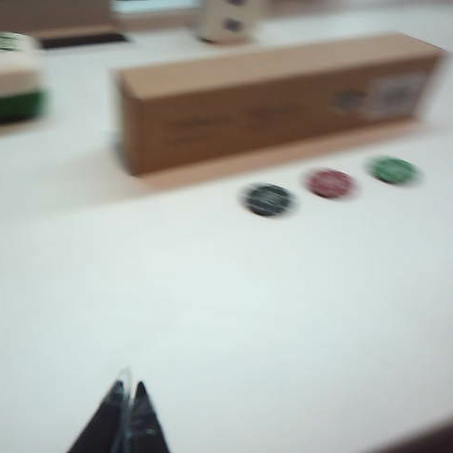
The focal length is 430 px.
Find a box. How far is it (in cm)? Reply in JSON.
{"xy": [195, 110], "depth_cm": 32.9}
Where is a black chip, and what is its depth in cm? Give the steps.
Pixel: (269, 200)
Edge pixels: (245, 200), (291, 200)
Size in pixels = 291 - 245 = 46 px
Real size ≈ 3.4 cm
Distance = focal length · real size / size in pixels = 430 · 3.4 / 46 = 31.8 cm
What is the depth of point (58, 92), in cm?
46.6
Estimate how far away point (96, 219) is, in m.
0.31
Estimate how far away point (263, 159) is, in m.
0.37
